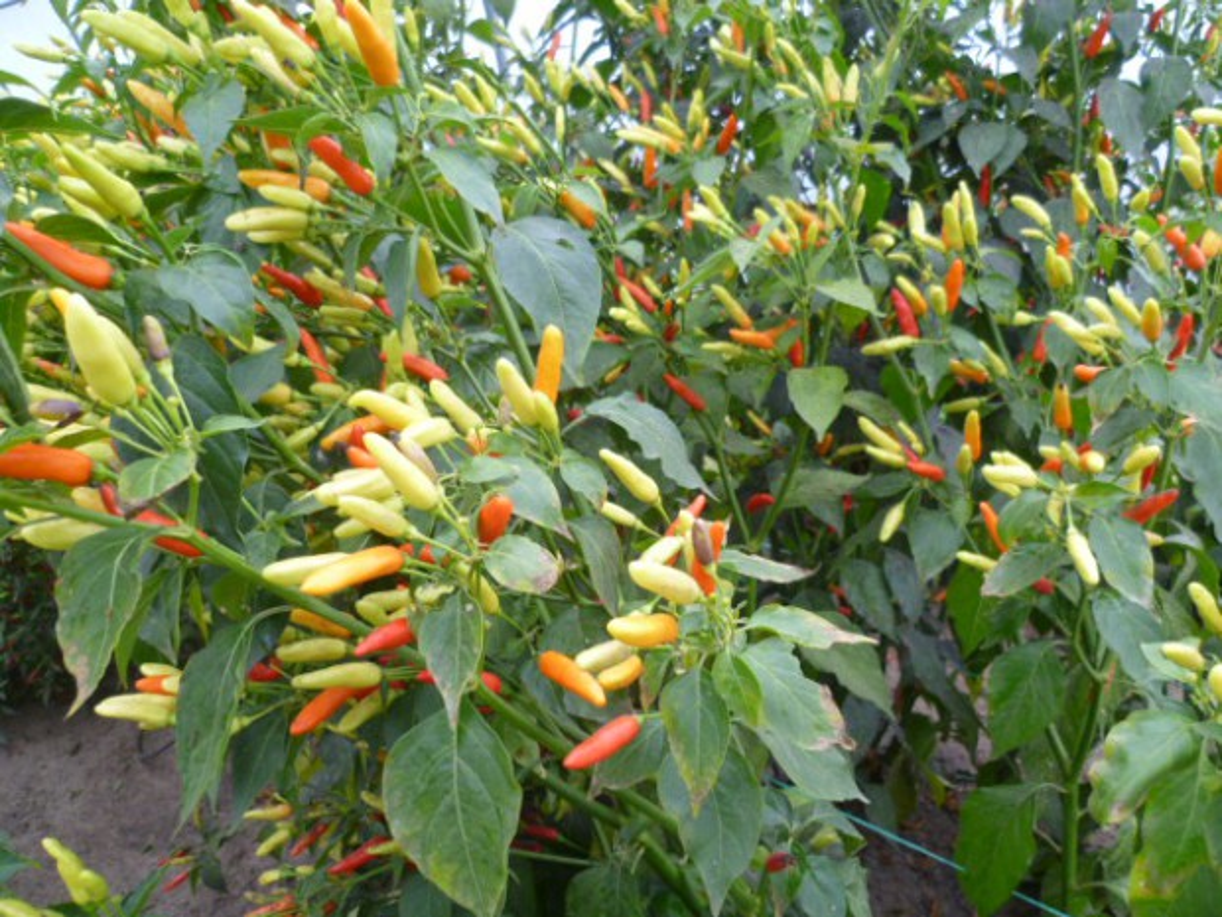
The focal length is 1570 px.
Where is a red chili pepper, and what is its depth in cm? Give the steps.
Pixel: (604, 744)
Endpoints: (564, 766), (639, 720)
Span in the image = sqrt((639 - 564)**2 + (766 - 720)**2) = 88 px
Physical span ~ 3.7 cm
Distance = focal length * physical span / span in the image = 1570 * 3.7 / 88 = 66.0 cm
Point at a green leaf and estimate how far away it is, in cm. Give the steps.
Pixel: (209, 712)
Endpoints: (184, 821), (231, 626)
Span in the image = sqrt((231 - 184)**2 + (821 - 626)**2) = 201 px
Physical span ~ 9.2 cm
Distance = focal length * physical span / span in the image = 1570 * 9.2 / 201 = 71.9 cm
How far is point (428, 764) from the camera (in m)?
0.67
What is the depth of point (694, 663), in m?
0.68
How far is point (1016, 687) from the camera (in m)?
0.96
